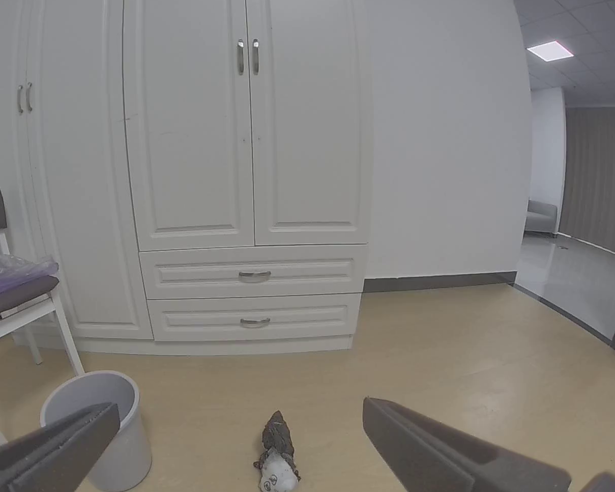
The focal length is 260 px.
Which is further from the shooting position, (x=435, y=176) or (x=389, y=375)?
(x=435, y=176)

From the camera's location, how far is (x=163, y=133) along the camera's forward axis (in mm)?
701

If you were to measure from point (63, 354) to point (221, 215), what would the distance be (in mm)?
929

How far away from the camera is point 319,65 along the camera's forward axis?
2.525 feet

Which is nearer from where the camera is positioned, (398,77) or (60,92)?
(60,92)

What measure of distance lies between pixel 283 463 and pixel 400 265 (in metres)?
1.419

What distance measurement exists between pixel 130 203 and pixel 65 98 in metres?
0.444

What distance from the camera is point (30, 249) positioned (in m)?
0.636

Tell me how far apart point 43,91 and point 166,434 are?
1197mm

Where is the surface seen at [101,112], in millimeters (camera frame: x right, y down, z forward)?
(-616, -451, 625)

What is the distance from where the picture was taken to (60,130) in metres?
0.591

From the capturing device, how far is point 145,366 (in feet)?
2.625

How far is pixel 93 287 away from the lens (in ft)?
2.436

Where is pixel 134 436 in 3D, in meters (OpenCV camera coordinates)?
(-0.331, 0.390, 0.373)

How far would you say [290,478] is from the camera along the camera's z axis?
1.452 ft

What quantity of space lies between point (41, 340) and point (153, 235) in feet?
2.560

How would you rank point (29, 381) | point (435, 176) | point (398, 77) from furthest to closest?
point (435, 176), point (398, 77), point (29, 381)

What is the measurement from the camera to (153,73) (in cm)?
64.5

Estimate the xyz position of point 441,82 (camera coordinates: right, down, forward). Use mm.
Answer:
(854, -983, 1468)

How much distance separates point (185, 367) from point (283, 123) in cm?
91.5

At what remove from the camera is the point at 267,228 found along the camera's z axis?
0.855 meters

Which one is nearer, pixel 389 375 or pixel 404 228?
pixel 389 375

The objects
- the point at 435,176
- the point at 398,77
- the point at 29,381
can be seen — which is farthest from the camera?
the point at 435,176
